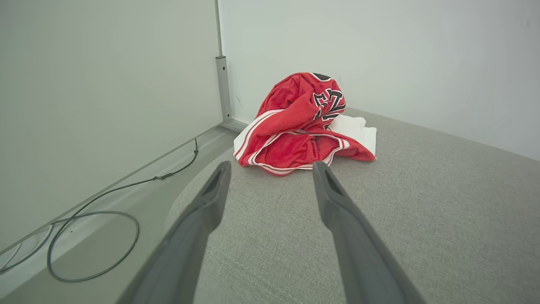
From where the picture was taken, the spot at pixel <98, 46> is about 51 centimeters away.
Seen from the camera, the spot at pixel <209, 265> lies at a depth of 23 centimeters.
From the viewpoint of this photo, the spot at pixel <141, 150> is 70 centimeters away.
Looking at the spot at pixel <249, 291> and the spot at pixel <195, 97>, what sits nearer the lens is the spot at pixel <249, 291>.
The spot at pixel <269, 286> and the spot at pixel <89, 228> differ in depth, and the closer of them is the spot at pixel <269, 286>.
